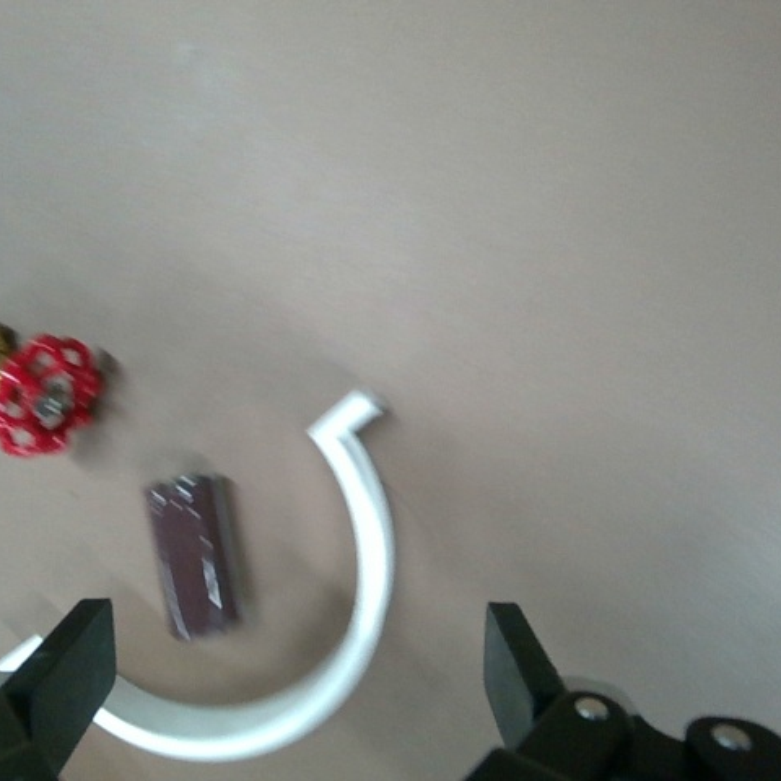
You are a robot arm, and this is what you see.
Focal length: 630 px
If someone viewed this photo upside down, would the dark brown capacitor look lower than the red valve to them? -> No.
Which border of the image, left or right, is farther from the red valve? -> Right.
Turn this photo 90° to the right: does the red valve end up below or above the dark brown capacitor? -> Above.
